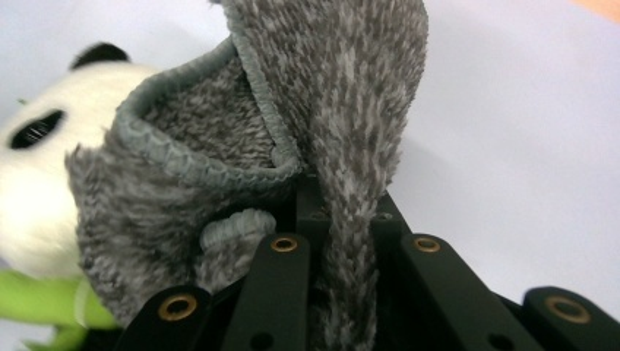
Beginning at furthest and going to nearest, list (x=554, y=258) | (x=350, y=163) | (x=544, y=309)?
(x=554, y=258) > (x=350, y=163) > (x=544, y=309)

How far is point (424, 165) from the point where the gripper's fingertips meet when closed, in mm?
117

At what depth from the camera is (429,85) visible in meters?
0.213

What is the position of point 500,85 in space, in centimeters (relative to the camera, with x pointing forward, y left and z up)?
(20.5, -12.4, 5.8)

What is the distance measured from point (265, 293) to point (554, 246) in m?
0.207

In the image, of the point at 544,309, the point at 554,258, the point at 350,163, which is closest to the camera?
the point at 544,309

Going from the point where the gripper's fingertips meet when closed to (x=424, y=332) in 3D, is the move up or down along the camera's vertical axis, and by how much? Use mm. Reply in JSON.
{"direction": "down", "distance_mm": 23}

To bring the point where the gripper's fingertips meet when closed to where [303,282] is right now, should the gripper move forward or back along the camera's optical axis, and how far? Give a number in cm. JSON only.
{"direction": "back", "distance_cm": 5.1}

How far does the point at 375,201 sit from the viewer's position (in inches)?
3.42

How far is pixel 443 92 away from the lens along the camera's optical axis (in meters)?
0.211

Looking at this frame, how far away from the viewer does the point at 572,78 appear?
19.9 centimetres

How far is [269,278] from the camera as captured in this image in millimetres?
62

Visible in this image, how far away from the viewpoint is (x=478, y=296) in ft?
0.185

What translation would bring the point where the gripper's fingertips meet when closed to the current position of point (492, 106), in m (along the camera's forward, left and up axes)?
(0.093, -0.110, 0.051)

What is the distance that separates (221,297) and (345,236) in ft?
0.109

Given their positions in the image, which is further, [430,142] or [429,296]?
[430,142]

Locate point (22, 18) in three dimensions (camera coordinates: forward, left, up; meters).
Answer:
(0.276, 0.250, 0.137)

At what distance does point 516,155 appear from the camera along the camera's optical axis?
20.0 centimetres

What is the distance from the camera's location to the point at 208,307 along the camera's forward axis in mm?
57

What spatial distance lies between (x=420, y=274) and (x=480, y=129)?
0.571ft

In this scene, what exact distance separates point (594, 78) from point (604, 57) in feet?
0.047

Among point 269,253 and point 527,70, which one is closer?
point 269,253

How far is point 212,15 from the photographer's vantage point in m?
0.248

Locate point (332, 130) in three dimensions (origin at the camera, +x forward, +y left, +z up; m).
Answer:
(0.090, -0.007, 0.012)

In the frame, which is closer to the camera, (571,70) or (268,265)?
(268,265)

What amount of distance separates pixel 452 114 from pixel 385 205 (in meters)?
0.148
